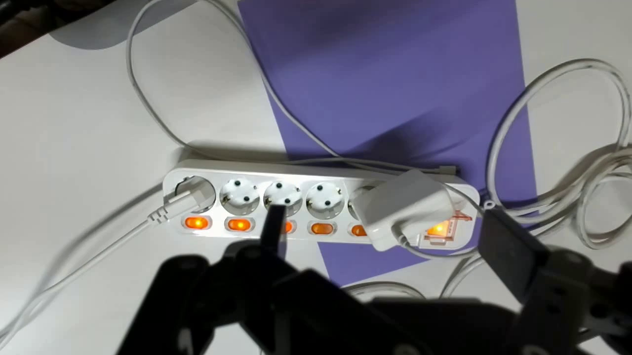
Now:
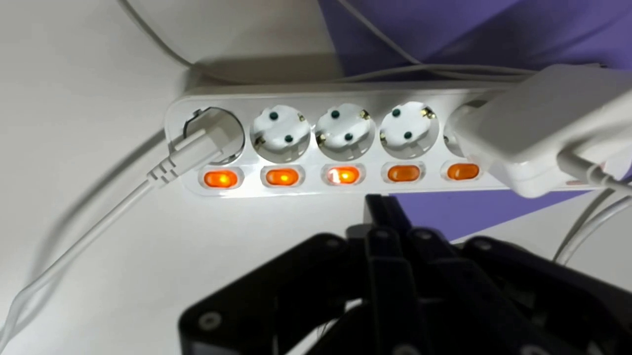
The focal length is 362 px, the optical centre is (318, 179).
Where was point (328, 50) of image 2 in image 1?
[278, 142]
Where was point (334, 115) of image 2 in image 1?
[278, 186]
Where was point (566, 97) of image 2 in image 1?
[406, 193]
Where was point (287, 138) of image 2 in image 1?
[245, 198]
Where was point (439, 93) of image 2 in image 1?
[344, 179]
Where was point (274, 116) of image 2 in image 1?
[238, 183]
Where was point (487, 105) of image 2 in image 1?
[373, 189]
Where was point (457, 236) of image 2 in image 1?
[367, 276]
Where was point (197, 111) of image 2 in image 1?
[186, 178]
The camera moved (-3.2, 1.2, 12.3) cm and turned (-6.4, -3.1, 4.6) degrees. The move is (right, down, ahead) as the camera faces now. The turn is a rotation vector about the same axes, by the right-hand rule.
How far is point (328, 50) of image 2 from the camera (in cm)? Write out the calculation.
In image 1: (278, 142)
Lens distortion: small
With the camera's turn undone = (278, 142) rotated by (6.4, 3.1, -4.6) degrees = (293, 103)
Disparity in y = 103 − 50 = 53 px
Pixels from centre = 103 − 179 = -76 px
Depth = (focal length × move down − pixels from centre × move ahead) / disparity = (362 × 1.2 − (-76) × 12.3) / 53 = (434.4 − (-934.8)) / 53 = 1369.2 / 53 = 25.8 cm
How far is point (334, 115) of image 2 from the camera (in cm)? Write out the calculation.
In image 1: (278, 186)
Lens distortion: small
With the camera's turn undone = (278, 186) rotated by (6.4, 3.1, -4.6) degrees = (297, 148)
Disparity in x = 297 − 334 = -37 px
Pixels from centre = 297 − 318 = -21 px
Depth = (focal length × move right − pixels from centre × move ahead) / disparity = (362 × (-3.2) − (-21) × 12.3) / (-37) = (-1158.4 − (-258.3)) / (-37) = -900.1 / (-37) = 24.3 cm
